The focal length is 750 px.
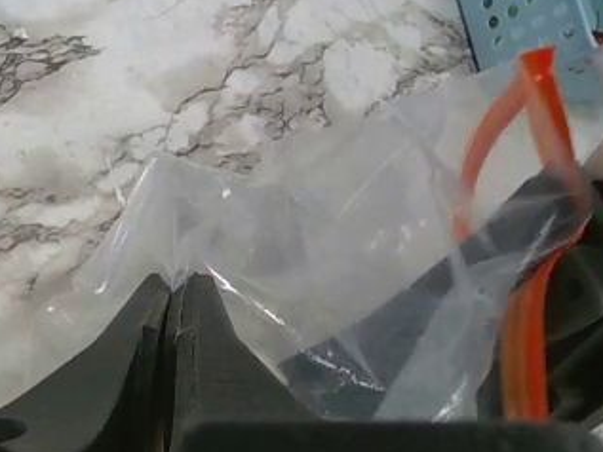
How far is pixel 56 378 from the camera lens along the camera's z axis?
0.294 ft

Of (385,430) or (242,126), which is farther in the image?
(242,126)

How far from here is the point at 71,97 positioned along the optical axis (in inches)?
12.46

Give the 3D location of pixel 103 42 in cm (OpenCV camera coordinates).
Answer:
(-9.2, -8.5, 33.4)

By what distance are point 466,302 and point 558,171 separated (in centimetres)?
5.3

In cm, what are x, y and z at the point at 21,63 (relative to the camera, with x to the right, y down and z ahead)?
(-11.9, -6.9, 30.4)

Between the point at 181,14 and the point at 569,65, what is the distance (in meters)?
0.252

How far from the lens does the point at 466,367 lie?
259mm

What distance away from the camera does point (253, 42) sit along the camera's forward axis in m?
0.397

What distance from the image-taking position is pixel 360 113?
439 mm

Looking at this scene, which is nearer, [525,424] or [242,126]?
[525,424]

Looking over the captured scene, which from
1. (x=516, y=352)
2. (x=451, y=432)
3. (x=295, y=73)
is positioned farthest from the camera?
(x=295, y=73)

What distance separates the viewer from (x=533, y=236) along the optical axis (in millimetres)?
249

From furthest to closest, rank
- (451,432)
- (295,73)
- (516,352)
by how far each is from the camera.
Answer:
(295,73), (516,352), (451,432)

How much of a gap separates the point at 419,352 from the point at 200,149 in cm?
15.3

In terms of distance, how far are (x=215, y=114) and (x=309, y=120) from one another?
63 millimetres

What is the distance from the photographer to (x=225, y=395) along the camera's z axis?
0.085 metres

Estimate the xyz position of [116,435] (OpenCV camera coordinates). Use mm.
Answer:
(-18, 21, 73)

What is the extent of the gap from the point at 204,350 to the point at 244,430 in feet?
0.221

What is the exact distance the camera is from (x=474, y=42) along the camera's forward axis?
0.528 metres

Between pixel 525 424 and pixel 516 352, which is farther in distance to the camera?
pixel 516 352

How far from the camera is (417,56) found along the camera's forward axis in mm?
491
